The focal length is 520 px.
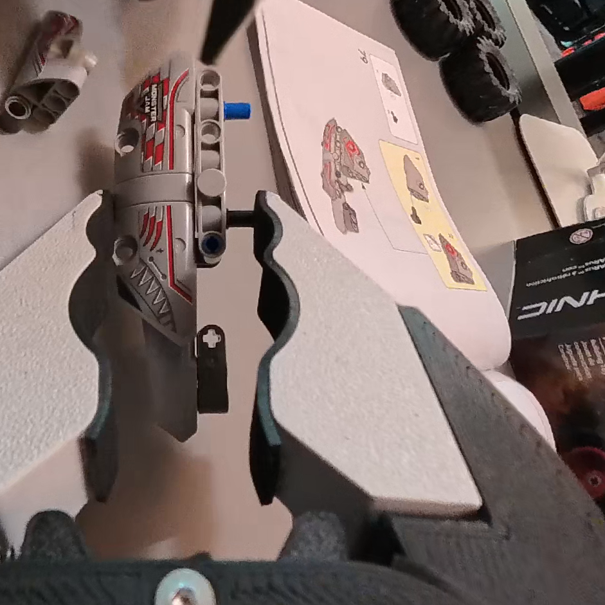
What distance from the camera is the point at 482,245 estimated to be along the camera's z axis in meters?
0.335

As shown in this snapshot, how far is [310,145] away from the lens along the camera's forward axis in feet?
0.762

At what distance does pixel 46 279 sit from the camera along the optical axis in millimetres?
89

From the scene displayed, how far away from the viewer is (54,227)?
10.2 centimetres

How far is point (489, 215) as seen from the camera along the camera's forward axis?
356 mm

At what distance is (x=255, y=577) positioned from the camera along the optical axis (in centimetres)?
5.5

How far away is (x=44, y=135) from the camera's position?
14.0 centimetres

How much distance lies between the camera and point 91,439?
0.068 meters

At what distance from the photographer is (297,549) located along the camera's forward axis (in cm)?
6.2
